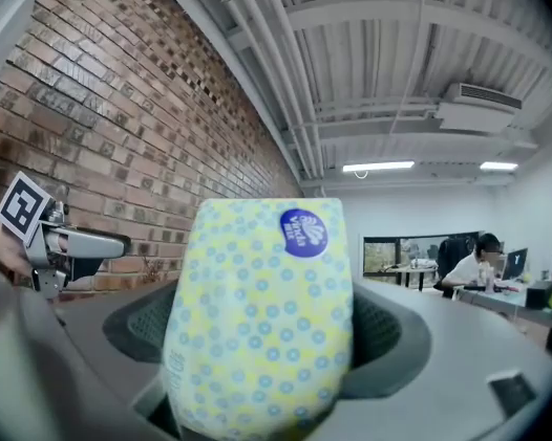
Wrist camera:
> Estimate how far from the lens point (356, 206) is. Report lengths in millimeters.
3614 millimeters
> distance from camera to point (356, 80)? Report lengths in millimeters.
1387 millimeters
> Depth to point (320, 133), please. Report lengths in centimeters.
224.8 centimeters
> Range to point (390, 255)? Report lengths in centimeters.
324.9 centimeters
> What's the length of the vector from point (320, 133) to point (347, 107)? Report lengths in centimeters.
59.8 centimeters
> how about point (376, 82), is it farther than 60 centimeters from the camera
yes
